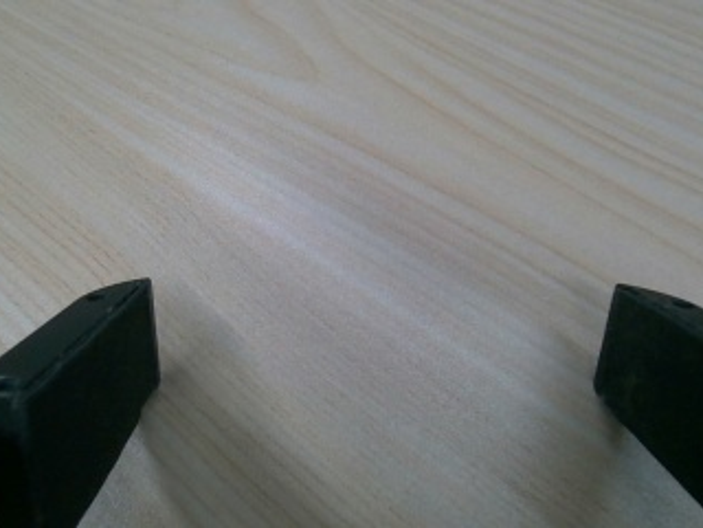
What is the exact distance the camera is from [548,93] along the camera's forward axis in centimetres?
13.8

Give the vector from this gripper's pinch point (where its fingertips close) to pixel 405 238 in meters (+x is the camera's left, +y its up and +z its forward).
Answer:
(-0.009, 0.015, 0.001)

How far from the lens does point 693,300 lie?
4.30 inches

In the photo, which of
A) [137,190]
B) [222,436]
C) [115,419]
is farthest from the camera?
[137,190]

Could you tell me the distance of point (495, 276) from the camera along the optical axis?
11.0 centimetres

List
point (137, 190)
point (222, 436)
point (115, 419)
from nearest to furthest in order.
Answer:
point (115, 419) < point (222, 436) < point (137, 190)

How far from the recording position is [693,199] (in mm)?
122

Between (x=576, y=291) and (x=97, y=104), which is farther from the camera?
(x=97, y=104)

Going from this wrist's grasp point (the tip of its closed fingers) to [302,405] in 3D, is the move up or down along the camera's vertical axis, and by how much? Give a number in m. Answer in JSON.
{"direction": "down", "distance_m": 0.020}

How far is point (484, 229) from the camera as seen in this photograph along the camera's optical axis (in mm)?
116

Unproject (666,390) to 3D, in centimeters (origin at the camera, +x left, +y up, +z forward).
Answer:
(-4.8, -1.9, 7.5)

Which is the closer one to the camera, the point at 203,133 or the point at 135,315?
the point at 135,315

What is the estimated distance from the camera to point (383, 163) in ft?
0.41

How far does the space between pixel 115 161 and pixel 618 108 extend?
138mm

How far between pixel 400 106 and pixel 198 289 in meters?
0.07

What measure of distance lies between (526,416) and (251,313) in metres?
0.06

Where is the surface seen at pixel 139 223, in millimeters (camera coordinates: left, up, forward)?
(52, 10, 113)

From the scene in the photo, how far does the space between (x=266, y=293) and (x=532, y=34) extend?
0.379ft

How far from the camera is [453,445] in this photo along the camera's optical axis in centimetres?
9.3

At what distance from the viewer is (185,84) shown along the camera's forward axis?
13.5 cm

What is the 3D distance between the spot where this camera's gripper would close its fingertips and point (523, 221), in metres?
0.04

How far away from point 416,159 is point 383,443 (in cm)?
7.1

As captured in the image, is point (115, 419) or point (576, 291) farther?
point (576, 291)

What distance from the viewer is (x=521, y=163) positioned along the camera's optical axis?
12.6 cm

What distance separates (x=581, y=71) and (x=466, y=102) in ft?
0.12

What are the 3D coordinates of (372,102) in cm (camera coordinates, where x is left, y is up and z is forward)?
(-0.6, 4.5, 13.4)

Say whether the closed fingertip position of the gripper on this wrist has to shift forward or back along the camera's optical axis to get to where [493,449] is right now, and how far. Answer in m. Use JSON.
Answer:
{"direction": "back", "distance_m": 0.020}
